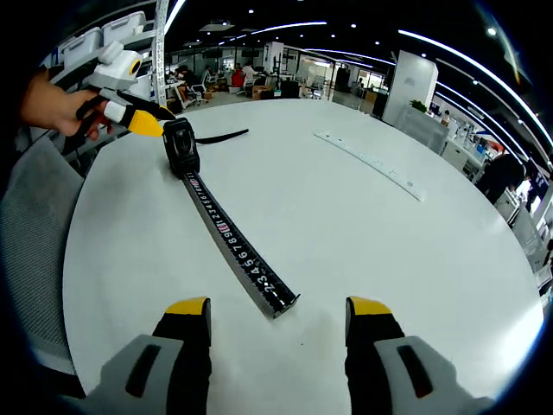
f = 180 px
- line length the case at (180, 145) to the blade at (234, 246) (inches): 6.9
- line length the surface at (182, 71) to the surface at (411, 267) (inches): 192.8
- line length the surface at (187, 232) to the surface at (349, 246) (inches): 7.1
